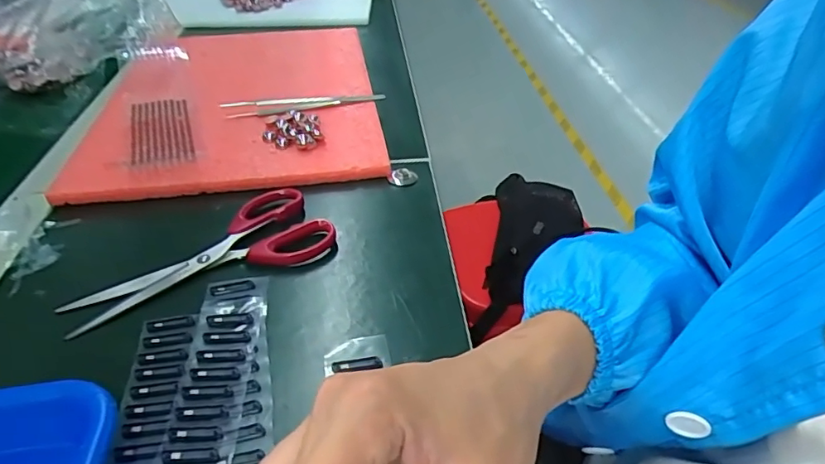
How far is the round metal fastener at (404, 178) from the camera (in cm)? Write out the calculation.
Edges: (387, 178), (418, 178)
True size across the view ≈ 2.5 cm
Apparent size = 418 - 387 = 31 px
Focal length ≈ 540 px
Distance = focal length · true size / apparent size = 540 · 2.5 / 31 = 43.5 cm
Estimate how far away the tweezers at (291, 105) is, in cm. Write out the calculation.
Edges: (221, 108), (383, 94)
True size across the view ≈ 15.5 cm
Apparent size = √((383 - 221)² + (108 - 94)²) = 163 px
Distance = focal length · true size / apparent size = 540 · 15.5 / 163 = 51.3 cm
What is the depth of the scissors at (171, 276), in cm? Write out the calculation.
Edges: (54, 311), (332, 223)
True size across the view ≈ 19.7 cm
Apparent size = √((332 - 54)² + (311 - 223)²) = 292 px
Distance = focal length · true size / apparent size = 540 · 19.7 / 292 = 36.4 cm
